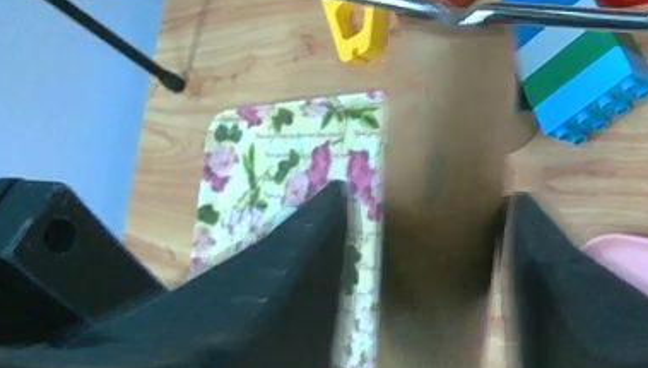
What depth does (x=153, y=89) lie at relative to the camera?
33.94 inches

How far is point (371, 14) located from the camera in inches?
22.06

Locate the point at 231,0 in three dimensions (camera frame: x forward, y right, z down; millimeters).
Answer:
(759, -91, -187)

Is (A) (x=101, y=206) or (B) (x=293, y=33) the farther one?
(A) (x=101, y=206)

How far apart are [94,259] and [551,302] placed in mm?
122

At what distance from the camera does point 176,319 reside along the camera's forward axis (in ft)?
0.289

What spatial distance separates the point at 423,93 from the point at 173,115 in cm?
72.6

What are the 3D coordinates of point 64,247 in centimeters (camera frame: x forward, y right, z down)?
(17.5, -5.6, 1.3)

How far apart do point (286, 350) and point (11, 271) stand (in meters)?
0.109

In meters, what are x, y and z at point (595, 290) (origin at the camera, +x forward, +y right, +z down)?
(0.088, 0.033, 0.013)

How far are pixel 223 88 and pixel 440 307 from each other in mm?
640

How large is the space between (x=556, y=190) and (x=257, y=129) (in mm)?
325

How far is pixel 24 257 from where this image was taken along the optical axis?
0.545ft

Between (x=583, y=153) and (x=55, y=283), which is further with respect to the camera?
(x=583, y=153)

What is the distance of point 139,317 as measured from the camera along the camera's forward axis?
0.295ft

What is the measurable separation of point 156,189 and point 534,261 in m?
0.748

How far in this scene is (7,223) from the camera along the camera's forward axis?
0.559ft

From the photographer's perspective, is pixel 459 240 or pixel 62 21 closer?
pixel 459 240

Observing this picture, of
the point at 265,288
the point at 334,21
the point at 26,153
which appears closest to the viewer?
the point at 265,288

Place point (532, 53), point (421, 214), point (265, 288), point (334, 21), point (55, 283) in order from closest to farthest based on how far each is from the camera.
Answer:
point (265, 288) < point (421, 214) < point (55, 283) < point (532, 53) < point (334, 21)

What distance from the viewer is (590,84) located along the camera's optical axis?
384mm

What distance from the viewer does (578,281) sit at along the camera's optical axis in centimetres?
9.1

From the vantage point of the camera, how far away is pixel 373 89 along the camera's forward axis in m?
0.574
